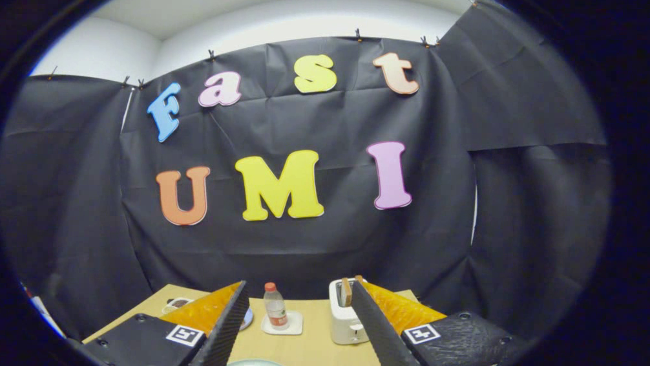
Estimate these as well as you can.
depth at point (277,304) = 19.0 inches.
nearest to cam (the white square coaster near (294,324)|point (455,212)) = The white square coaster near (294,324).
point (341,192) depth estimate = 32.5 inches.
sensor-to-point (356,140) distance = 33.0 inches.
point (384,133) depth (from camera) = 32.9 inches.
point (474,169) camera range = 30.8 inches.
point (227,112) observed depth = 33.2 inches.
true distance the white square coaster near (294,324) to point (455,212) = 32.3 inches.
